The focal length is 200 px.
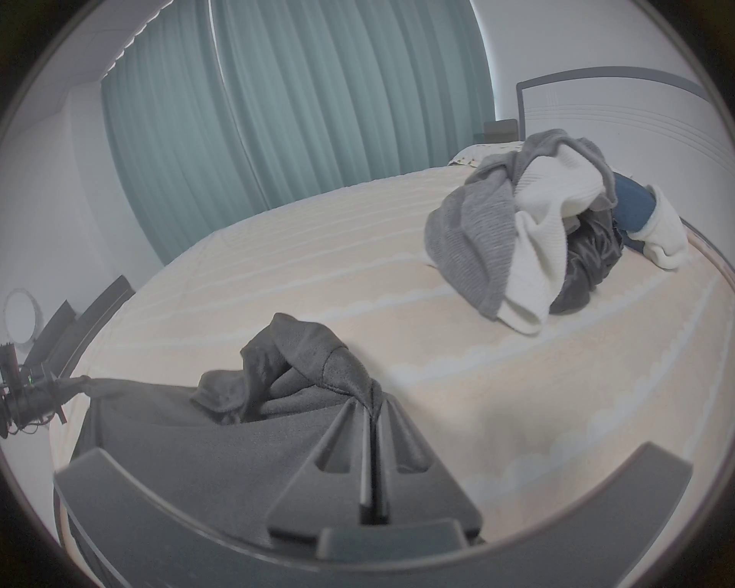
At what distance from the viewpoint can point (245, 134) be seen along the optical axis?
99.9 cm

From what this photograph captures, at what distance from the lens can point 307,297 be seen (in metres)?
0.22

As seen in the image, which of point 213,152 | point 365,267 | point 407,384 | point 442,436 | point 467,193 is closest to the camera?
point 442,436

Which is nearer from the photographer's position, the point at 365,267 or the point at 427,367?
the point at 427,367

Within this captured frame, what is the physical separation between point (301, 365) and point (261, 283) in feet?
0.72

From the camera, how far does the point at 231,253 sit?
483 millimetres

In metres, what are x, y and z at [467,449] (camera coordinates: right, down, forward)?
(0.053, 0.083, 0.082)

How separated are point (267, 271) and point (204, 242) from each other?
93.7cm

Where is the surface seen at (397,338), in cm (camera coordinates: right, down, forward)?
(2.4, 3.5, 15.3)

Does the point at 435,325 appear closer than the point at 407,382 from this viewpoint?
No

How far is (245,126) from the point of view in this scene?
96.6 cm

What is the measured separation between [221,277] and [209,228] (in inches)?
64.12

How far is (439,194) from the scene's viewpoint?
17.72 inches

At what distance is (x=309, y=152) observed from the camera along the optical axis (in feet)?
3.66

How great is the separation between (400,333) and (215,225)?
1.95 metres

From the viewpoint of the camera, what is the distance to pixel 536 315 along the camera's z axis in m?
0.11

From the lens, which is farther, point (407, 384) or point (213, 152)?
point (213, 152)

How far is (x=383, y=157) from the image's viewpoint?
1142mm

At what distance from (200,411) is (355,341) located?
13.7 cm

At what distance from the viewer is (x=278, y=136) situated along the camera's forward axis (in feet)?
3.39

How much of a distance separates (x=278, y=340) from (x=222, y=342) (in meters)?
0.13

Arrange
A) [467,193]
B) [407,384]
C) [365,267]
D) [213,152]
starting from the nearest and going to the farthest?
[407,384], [467,193], [365,267], [213,152]

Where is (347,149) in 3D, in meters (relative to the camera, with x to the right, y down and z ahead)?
(-0.126, -0.932, 1.109)
